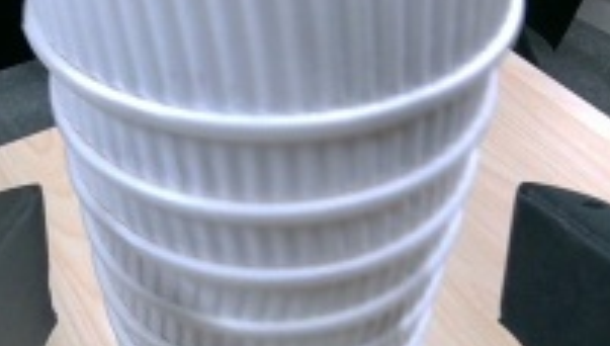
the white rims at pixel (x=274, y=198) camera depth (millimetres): 91
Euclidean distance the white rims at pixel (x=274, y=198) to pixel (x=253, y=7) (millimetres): 28
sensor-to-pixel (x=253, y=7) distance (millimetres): 74
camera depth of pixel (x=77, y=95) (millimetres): 90
